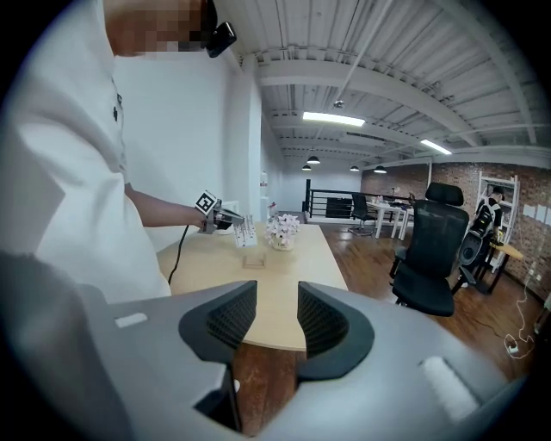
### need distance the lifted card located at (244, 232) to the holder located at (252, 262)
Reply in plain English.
roughly 0.17 meters

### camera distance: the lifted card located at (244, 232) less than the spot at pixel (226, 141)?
yes

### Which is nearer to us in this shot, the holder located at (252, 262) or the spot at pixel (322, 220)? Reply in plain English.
Pretty sure it's the holder located at (252, 262).

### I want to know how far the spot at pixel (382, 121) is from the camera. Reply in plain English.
That's 2.26 meters.

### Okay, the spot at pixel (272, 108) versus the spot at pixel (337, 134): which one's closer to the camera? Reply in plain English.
Pretty sure it's the spot at pixel (272, 108).

